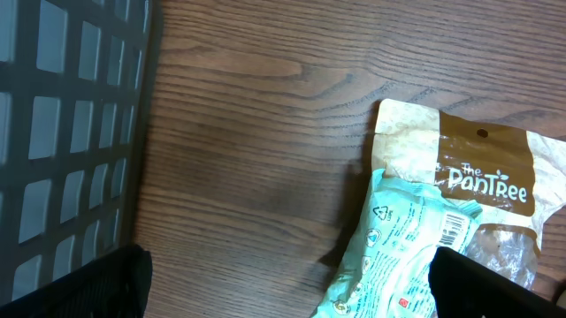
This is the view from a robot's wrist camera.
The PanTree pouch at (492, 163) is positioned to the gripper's right.
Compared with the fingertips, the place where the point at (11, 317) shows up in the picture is lower.
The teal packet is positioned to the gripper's right.
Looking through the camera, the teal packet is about 7.1 inches away.
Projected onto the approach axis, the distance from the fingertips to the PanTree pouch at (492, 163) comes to 4.1 inches.
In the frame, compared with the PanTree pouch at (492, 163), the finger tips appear lower.
